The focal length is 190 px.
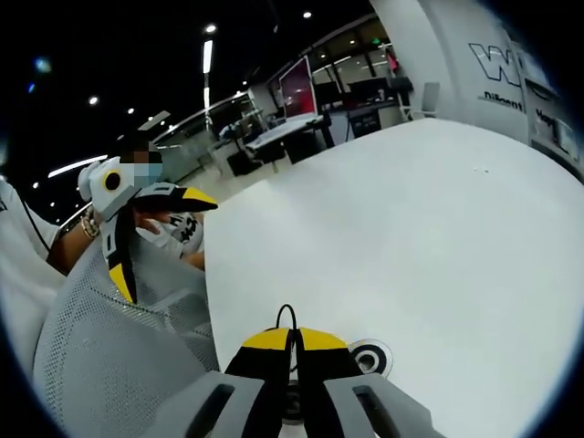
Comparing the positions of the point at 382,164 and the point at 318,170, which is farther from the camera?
the point at 318,170

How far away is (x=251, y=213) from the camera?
1.346 feet

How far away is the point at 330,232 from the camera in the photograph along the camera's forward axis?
0.275 meters

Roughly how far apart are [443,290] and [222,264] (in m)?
0.311

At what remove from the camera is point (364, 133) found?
1823 millimetres

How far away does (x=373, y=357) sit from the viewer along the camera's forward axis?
0.114 meters

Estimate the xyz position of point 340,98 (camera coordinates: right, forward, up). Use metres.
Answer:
(0.624, 2.091, 1.802)

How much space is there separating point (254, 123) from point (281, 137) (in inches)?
146.52

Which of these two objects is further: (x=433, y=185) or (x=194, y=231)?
(x=194, y=231)

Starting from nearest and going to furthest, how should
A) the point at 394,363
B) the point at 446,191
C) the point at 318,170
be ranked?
the point at 394,363 → the point at 446,191 → the point at 318,170

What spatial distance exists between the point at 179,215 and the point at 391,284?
687 millimetres

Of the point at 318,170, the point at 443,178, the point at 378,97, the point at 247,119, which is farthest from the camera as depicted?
the point at 247,119

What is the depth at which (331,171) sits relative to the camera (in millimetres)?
450

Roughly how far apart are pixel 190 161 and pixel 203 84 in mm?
2004

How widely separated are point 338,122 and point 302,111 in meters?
1.400

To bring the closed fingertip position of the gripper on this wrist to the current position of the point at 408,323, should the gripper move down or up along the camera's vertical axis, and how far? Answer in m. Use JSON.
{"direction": "down", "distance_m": 0.022}

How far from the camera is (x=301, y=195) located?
395mm

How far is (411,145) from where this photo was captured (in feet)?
1.467

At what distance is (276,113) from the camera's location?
419.8cm

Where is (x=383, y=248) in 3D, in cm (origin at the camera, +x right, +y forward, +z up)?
(10.9, 21.8, -2.0)

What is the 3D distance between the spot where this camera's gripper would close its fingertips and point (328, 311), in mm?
66

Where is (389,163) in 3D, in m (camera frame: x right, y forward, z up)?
(0.221, 0.392, 0.159)

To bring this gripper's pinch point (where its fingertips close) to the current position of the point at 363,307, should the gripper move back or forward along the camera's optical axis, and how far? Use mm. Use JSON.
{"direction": "forward", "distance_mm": 45}

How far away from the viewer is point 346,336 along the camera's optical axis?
6.06 inches

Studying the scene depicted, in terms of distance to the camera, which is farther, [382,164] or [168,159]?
[168,159]

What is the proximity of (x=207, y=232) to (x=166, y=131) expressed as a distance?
5.225 m

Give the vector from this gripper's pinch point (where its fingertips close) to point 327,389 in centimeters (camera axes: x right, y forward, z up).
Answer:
(0.7, -7.9, 1.1)
